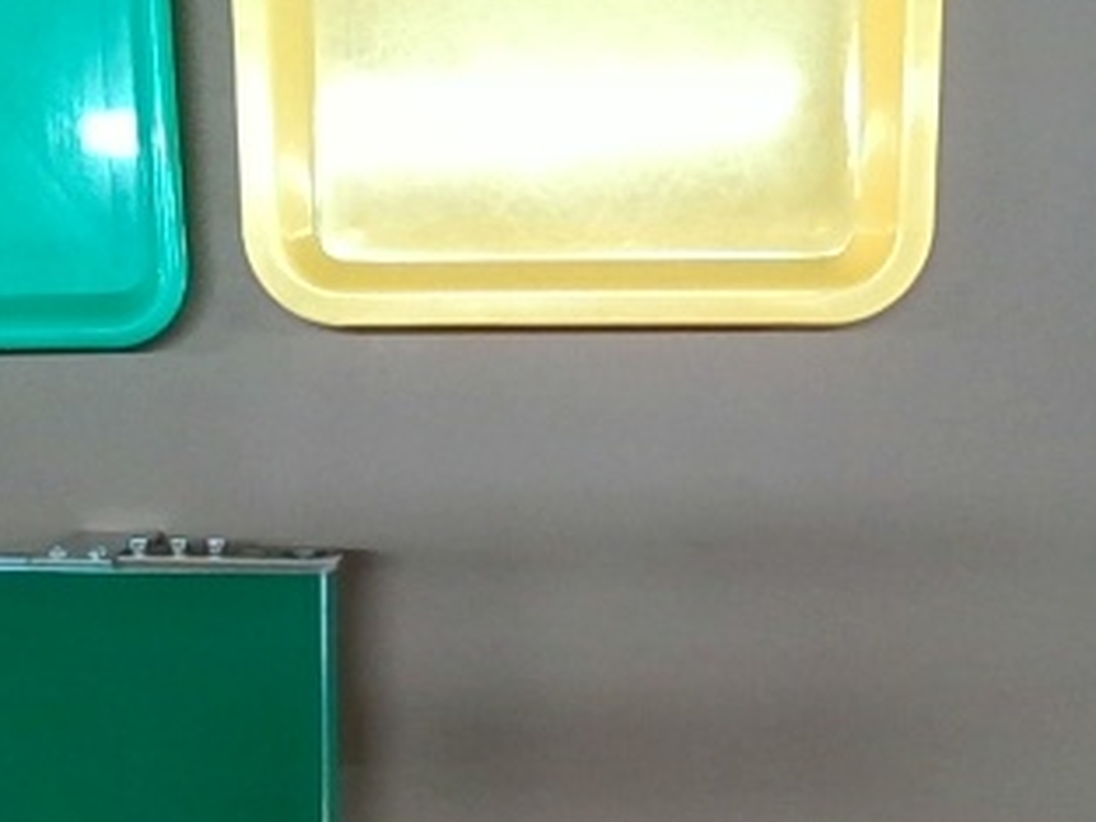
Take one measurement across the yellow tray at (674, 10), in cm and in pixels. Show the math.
True size ≈ 26.2 cm
Opposite edges: (236, 10), (940, 10)
Size in pixels = 940 − 236 = 704 px
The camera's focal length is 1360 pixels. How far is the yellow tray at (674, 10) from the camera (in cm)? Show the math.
Depth = focal length × true size ÷ size in pixels = 1360 × 26.2 ÷ 704 = 50.6 cm
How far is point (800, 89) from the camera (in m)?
0.529
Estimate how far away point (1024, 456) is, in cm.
55.4
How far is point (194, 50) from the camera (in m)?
0.529
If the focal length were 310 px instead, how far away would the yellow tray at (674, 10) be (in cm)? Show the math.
Depth = focal length × true size ÷ size in pixels = 310 × 26.2 ÷ 704 = 11.5 cm
